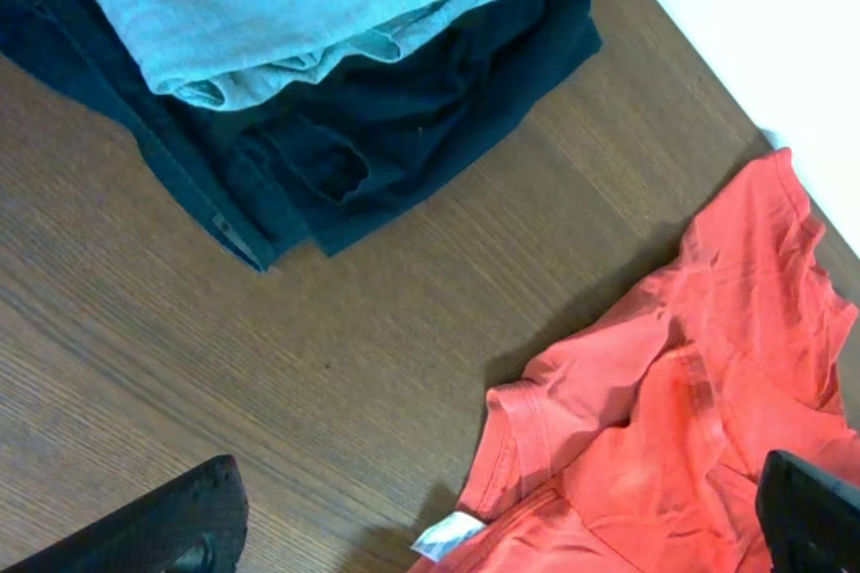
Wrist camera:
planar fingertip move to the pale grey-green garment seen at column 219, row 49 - 118 mm left / 68 mm up
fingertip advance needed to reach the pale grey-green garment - 169 mm
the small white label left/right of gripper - left
